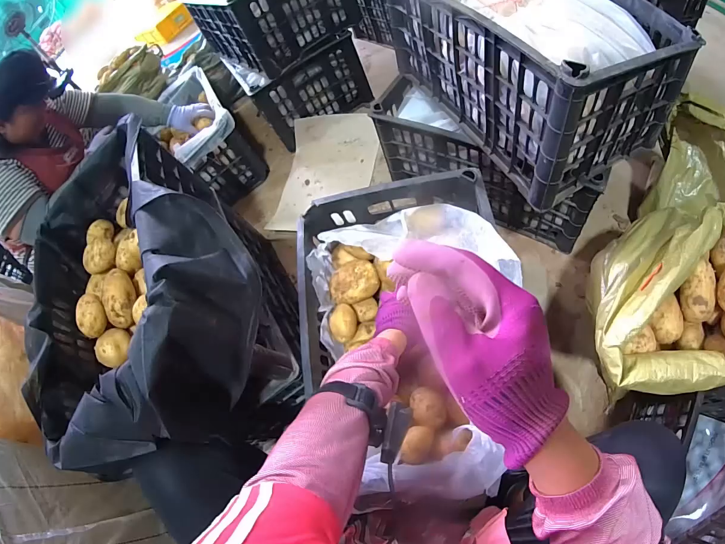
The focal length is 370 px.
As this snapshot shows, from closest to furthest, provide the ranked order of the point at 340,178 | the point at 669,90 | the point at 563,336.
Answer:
the point at 669,90, the point at 563,336, the point at 340,178

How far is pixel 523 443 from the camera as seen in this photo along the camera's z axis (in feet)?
0.57

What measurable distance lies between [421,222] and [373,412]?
1.240 ft

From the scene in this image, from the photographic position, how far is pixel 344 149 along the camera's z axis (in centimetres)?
107.4

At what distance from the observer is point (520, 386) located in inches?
6.83

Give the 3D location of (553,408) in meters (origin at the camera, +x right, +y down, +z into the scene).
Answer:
(0.103, 0.074, 0.172)

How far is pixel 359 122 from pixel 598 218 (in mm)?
731

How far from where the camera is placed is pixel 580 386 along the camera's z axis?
2.168 ft

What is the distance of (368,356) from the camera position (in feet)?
1.44

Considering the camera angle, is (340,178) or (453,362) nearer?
(453,362)

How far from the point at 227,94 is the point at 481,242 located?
1251 millimetres

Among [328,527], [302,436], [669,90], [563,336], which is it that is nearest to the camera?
[328,527]

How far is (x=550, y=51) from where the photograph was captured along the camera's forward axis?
37.3cm

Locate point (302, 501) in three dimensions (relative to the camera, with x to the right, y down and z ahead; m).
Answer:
(-0.053, 0.170, 0.240)

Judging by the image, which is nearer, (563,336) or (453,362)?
(453,362)

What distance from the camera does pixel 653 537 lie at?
0.15 metres

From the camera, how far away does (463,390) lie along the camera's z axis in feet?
0.60

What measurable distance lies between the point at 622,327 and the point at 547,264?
430mm

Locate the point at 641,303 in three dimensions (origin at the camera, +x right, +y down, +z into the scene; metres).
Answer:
(0.346, 0.033, 0.364)

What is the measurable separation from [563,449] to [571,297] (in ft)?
2.08

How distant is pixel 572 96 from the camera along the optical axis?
0.32m

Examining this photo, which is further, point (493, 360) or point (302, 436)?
point (302, 436)

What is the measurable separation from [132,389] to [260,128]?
45.28 inches
